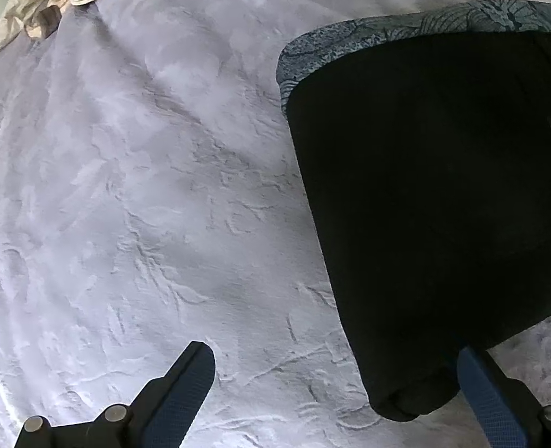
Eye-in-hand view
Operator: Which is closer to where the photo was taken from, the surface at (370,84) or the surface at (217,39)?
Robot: the surface at (370,84)
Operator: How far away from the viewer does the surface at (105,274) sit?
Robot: 20 cm
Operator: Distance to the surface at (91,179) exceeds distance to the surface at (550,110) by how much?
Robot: 11 cm
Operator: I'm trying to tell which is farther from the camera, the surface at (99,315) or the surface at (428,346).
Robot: the surface at (99,315)
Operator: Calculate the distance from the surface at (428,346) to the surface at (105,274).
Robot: 20 cm
